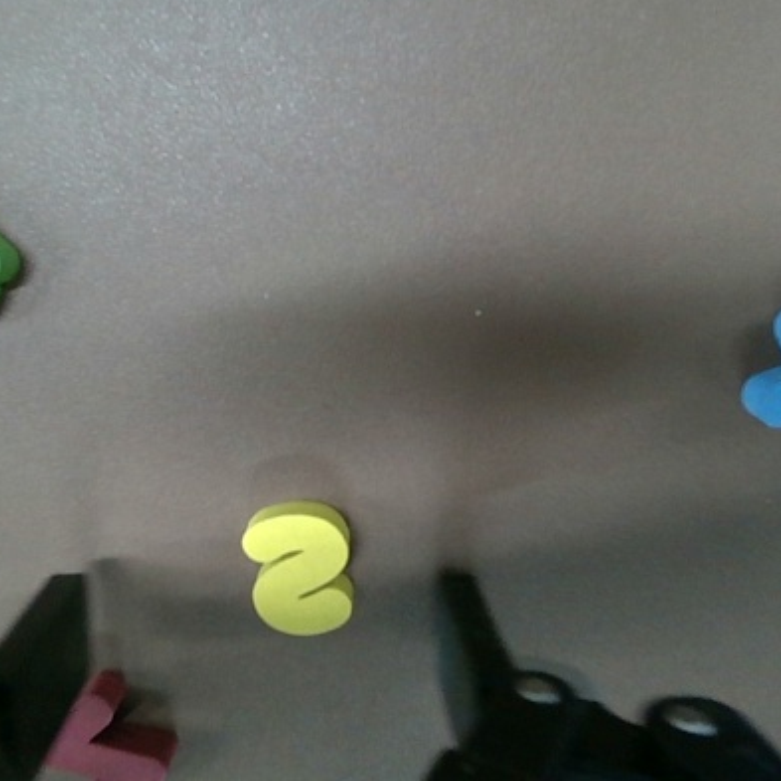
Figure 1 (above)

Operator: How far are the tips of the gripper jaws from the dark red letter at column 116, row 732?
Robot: 4.0 cm
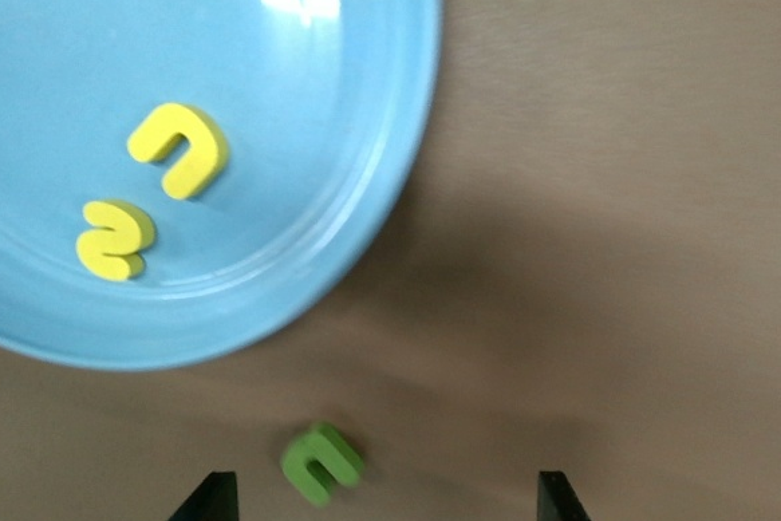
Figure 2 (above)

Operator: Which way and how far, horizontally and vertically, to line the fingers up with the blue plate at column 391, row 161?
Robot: Right: 0.3 cm, up: 9.7 cm
